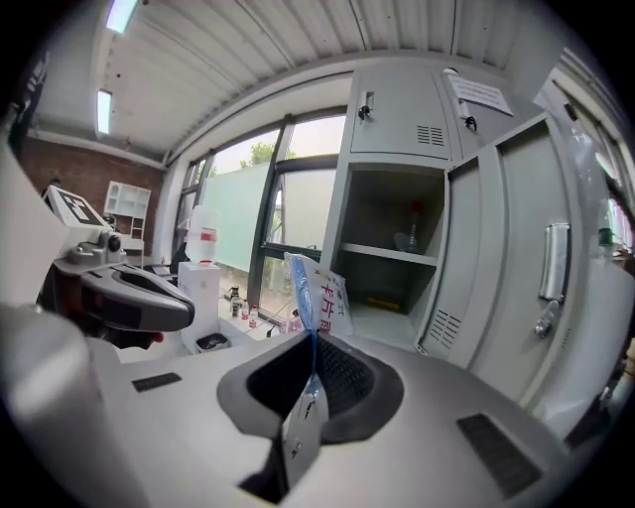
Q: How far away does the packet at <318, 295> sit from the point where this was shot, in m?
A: about 0.125 m
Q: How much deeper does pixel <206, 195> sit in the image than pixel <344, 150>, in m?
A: about 1.559 m
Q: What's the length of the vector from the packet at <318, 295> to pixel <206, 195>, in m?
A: about 2.640 m
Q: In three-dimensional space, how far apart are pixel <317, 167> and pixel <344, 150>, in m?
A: about 0.991 m
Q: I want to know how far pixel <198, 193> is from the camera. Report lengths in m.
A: about 1.952 m
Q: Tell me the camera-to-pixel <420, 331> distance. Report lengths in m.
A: about 0.272 m
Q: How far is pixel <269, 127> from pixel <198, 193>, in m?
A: about 1.521 m
